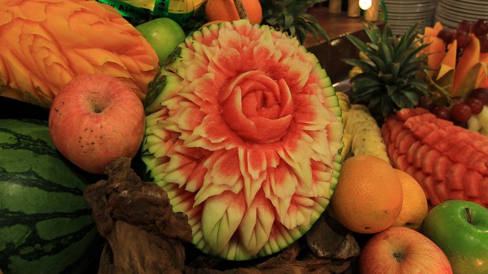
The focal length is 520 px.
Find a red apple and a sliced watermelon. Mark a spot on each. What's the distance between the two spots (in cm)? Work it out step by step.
Red apple: pixel (96, 121), depth ≈ 42.4 cm
Sliced watermelon: pixel (244, 137), depth ≈ 47.3 cm
Difference in the image plane ≈ 12.3 cm
Depth difference = 47.3 - 42.4 = 4.9 cm
Distance = √(difference in the image plane² + depth difference²) = √(12.3² + 4.9²) = 13.2 cm
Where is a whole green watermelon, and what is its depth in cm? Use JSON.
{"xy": [3, 212], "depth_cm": 45.1}
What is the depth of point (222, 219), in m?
0.450
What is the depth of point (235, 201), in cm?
45.1
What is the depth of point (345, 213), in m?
0.519
